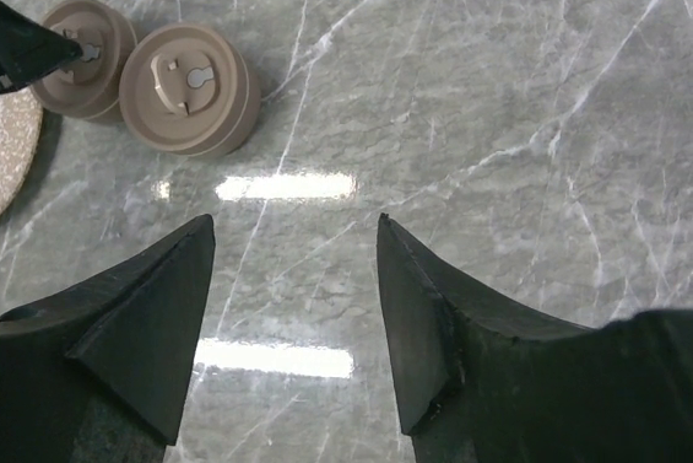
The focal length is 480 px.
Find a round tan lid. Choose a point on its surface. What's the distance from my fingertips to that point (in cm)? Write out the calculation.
Where the fingertips would meet: at (292, 228), depth ≈ 14.9 cm
Round tan lid: at (190, 91), depth ≈ 41.4 cm
Ahead = object depth - fingertip depth = 41.4 - 14.9 = 26.5 cm
Right of the fingertips ≈ -9.7 cm
Down from the fingertips ≈ -8.4 cm
Straight-line distance = √(ahead² + right² + down²) = √(26.5² + (-9.7)² + (-8.4)²) = 29.4 cm
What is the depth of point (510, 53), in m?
0.40
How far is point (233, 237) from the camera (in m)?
0.45
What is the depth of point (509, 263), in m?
0.38
